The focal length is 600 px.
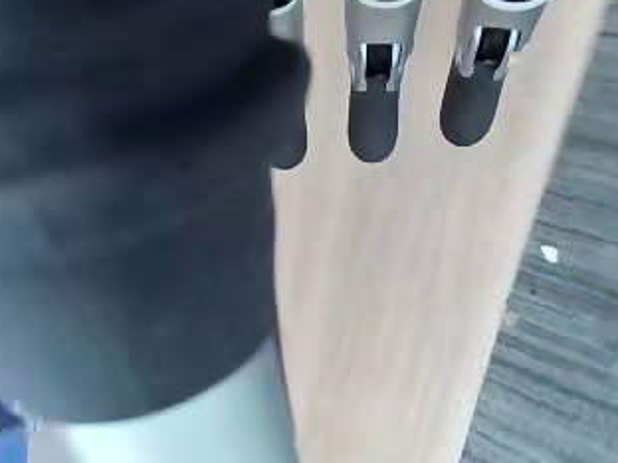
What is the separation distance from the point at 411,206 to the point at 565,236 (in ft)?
0.513

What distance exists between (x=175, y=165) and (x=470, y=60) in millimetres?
115

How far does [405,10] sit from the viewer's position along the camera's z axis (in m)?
0.136

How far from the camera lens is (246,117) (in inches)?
2.43

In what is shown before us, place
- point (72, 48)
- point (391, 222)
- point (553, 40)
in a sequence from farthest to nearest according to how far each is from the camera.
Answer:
point (391, 222) > point (553, 40) > point (72, 48)

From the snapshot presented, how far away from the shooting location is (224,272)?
0.066m

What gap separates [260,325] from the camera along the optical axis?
7.3 cm

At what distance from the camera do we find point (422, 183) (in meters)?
0.635

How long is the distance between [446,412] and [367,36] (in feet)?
1.907

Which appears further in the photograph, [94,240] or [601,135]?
[601,135]

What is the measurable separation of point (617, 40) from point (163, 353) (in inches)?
24.05

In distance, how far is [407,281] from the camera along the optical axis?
2.155 feet

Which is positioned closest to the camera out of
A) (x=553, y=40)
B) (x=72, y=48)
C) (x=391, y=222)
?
(x=72, y=48)

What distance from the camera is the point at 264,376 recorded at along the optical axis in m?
0.075

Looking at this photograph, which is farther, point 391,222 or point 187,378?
point 391,222

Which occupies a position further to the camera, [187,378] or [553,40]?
[553,40]

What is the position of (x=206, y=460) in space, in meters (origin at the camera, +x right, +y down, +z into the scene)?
(-0.013, 0.028, 0.072)

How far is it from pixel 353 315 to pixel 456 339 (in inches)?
5.14

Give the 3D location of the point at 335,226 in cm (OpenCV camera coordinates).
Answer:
(3.0, -0.5, 70.8)

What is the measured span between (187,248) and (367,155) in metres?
0.131

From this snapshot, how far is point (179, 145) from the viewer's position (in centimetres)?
5.7

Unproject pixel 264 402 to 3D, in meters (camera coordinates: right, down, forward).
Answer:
(-0.006, 0.022, 0.075)

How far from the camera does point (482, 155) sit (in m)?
0.593
